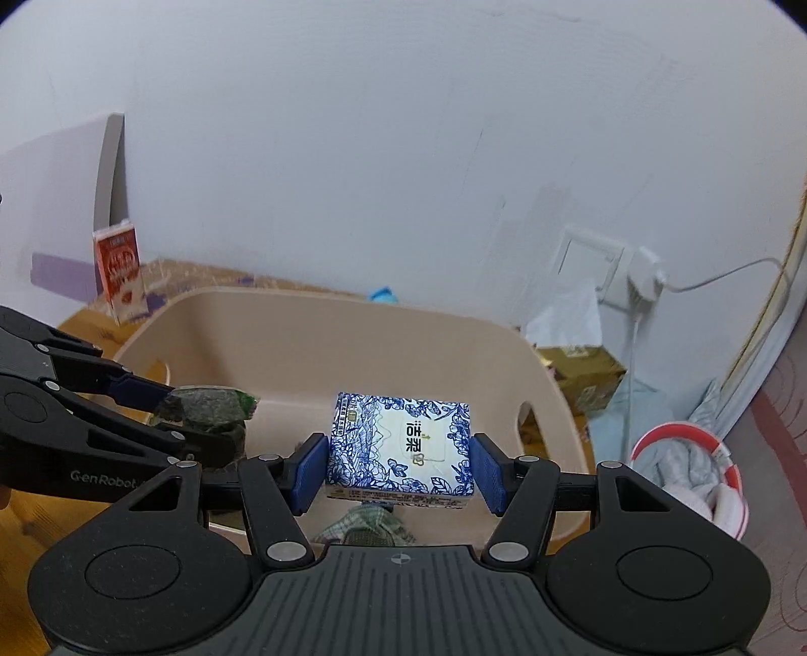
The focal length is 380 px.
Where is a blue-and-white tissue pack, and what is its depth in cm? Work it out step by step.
Pixel: (401, 449)
Endpoints: (398, 504), (407, 398)
Apparent size = sqrt((407 - 398)^2 + (504 - 398)^2) = 106 px
Physical size ≈ 4.1 cm
Distance from the camera = focal length * physical size / apparent size = 380 * 4.1 / 106 = 14.7 cm
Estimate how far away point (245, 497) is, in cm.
7.4
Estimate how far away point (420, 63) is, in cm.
36.0
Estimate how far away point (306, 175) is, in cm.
47.6
